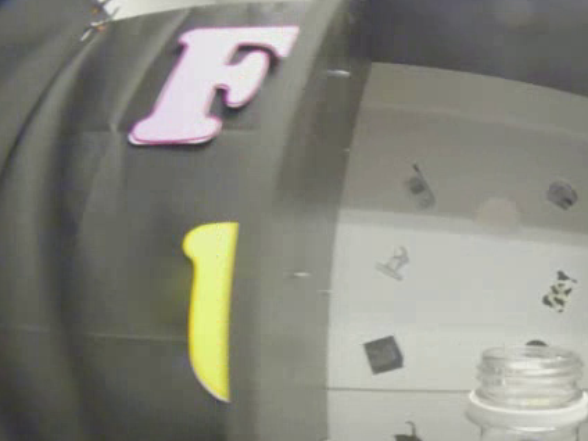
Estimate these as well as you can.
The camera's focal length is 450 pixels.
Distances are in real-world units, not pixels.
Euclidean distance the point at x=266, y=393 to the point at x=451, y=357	31.6 centimeters
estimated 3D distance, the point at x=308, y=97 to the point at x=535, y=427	20.5 centimeters
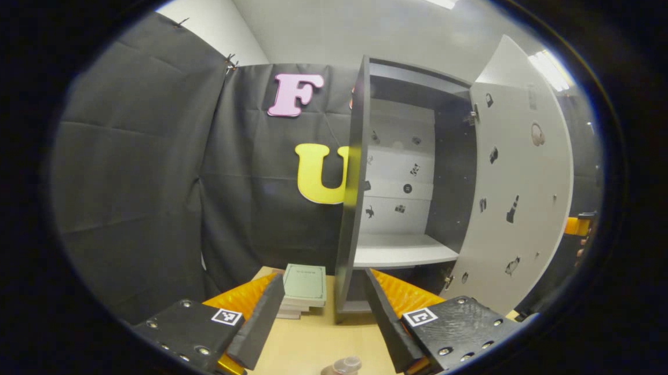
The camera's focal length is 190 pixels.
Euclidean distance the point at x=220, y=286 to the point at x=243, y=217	58.3 centimeters
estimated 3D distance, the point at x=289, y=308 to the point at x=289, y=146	81.5 centimeters
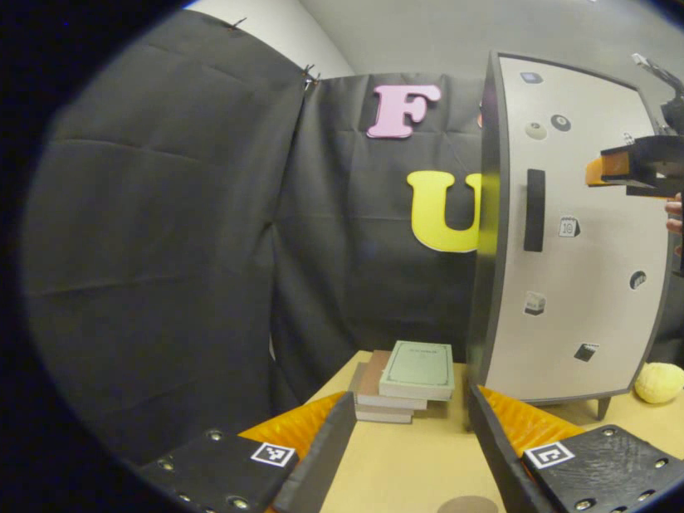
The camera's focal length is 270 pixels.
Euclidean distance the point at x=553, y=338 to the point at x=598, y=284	13.7 centimeters
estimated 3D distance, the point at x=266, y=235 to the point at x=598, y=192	99.2 centimeters
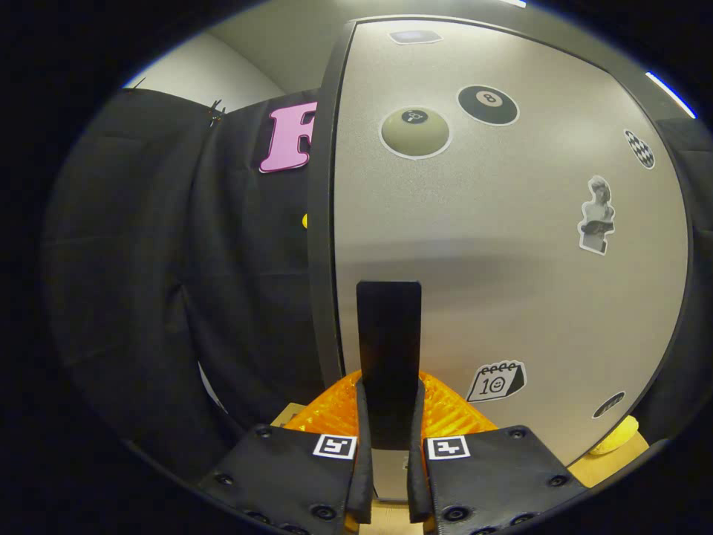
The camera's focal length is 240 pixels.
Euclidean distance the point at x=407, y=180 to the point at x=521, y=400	19.8 centimeters
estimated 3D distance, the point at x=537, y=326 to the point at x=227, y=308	38.7 centimeters
